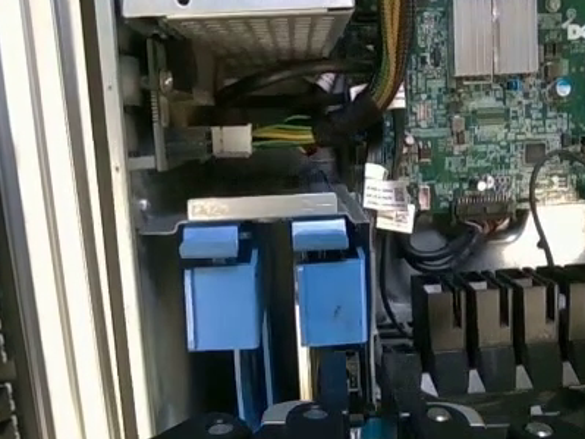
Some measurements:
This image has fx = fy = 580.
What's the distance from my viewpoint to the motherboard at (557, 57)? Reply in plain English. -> Seen from the camera, the motherboard at (557, 57) lies at a depth of 30 cm.
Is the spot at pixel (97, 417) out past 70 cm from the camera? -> no
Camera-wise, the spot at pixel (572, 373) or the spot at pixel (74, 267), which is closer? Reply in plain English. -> Checking the spot at pixel (572, 373) against the spot at pixel (74, 267), the one with less depth is the spot at pixel (572, 373).
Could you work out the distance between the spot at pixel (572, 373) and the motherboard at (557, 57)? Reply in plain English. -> The estimated distance from the motherboard at (557, 57) to the spot at pixel (572, 373) is 16 cm.
